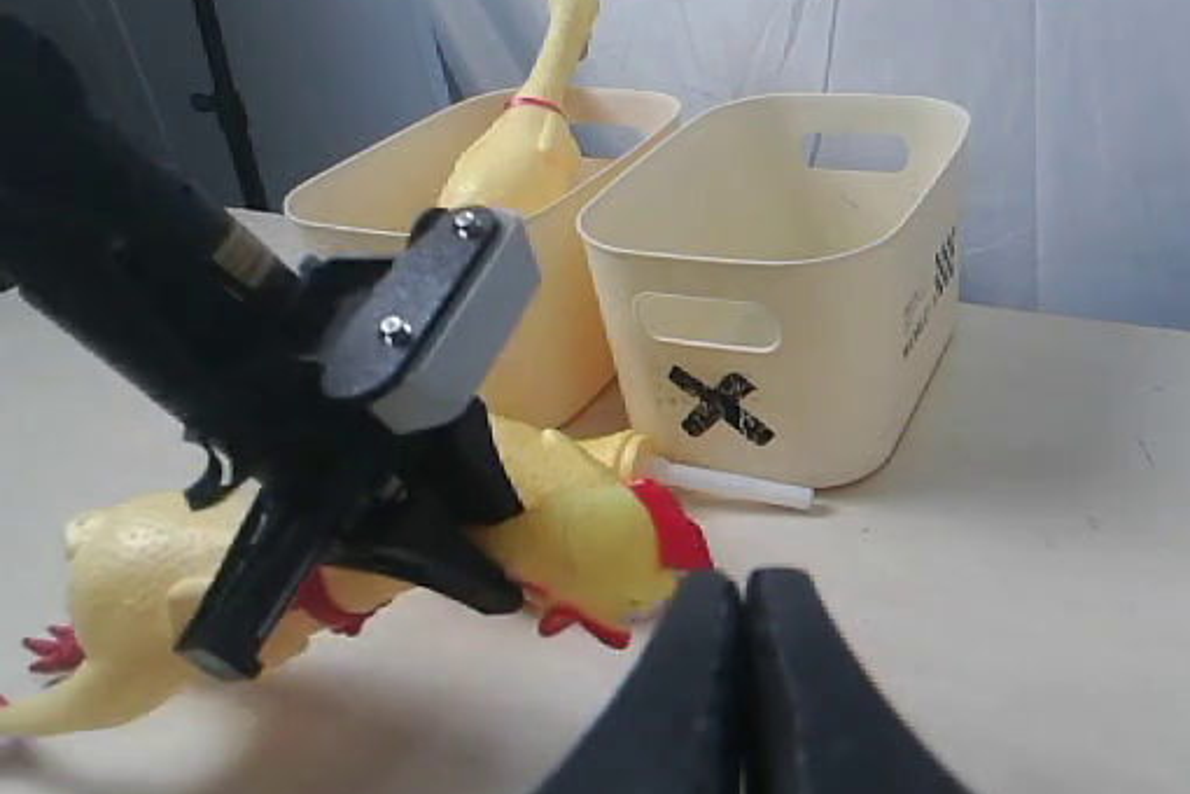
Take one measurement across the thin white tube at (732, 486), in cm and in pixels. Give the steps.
Physical span ~ 9.0 cm
Edges: (655, 472), (813, 502)
Apparent span = sqrt((813 - 655)**2 + (502 - 472)**2) = 161 px
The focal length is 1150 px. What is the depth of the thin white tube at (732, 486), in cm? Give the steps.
Distance = focal length * physical span / apparent span = 1150 * 9.0 / 161 = 64.3 cm
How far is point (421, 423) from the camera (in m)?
0.339
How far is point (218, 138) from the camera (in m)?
1.243
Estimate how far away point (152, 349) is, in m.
0.326
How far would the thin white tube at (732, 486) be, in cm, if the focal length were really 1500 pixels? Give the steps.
Distance = focal length * physical span / apparent span = 1500 * 9.0 / 161 = 83.9 cm
